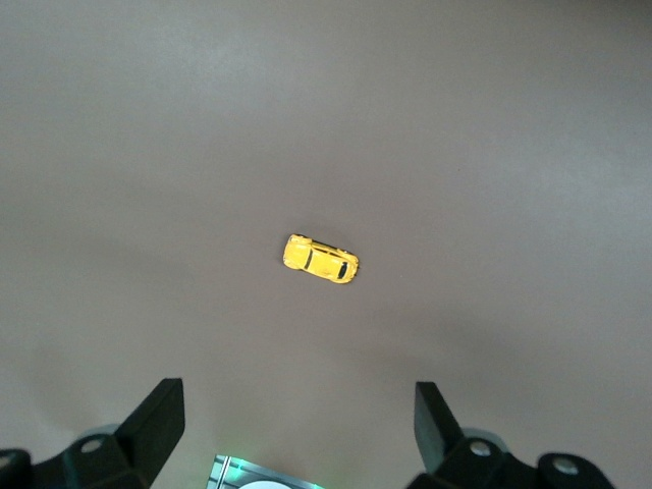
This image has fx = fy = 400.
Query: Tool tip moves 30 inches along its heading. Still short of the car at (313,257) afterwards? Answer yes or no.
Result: no
